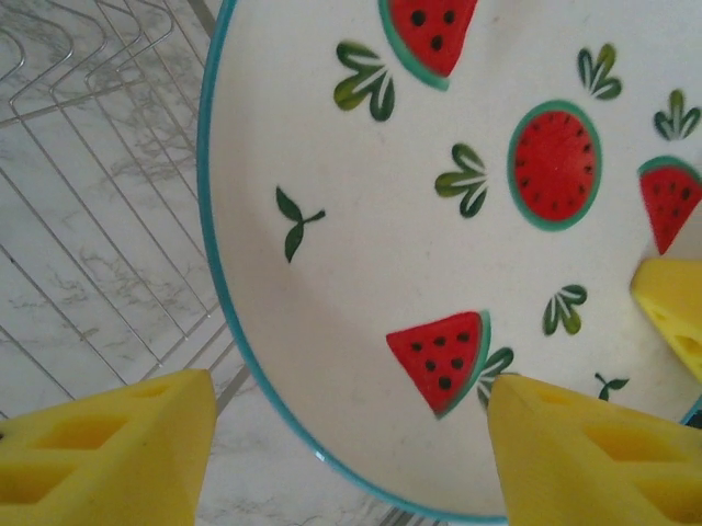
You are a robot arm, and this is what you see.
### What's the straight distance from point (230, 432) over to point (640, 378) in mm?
346 mm

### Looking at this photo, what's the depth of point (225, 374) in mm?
407 mm

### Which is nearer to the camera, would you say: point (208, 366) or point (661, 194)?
Point (661, 194)

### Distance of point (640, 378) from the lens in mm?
157 mm

